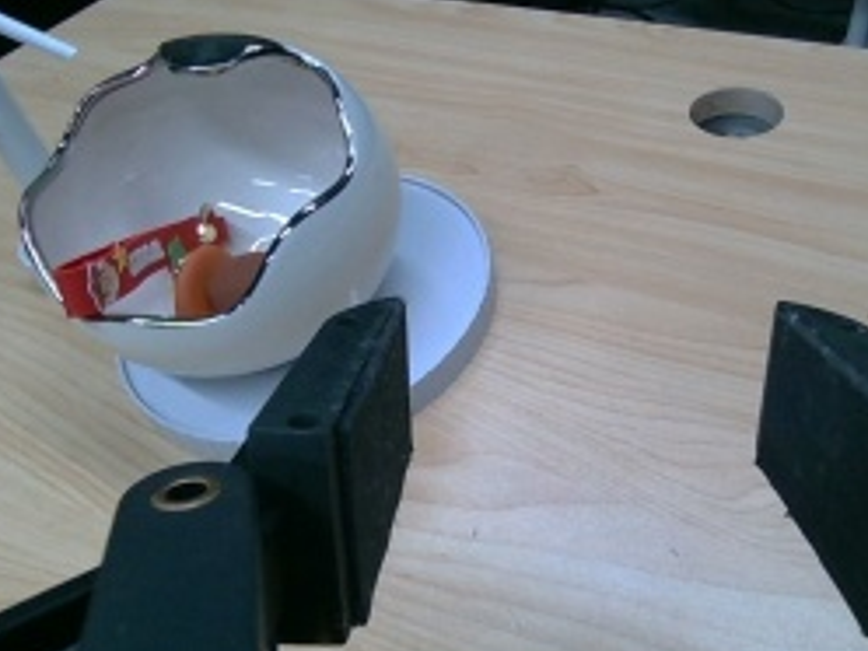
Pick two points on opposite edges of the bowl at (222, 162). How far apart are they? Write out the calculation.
True span ≈ 12.2 cm
Edges: (72, 317), (356, 95)
Span in pixels = sqrt((356 - 72)^2 + (317 - 95)^2) = 360 px
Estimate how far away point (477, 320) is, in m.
0.315
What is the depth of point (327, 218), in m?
0.252
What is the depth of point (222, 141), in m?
0.329
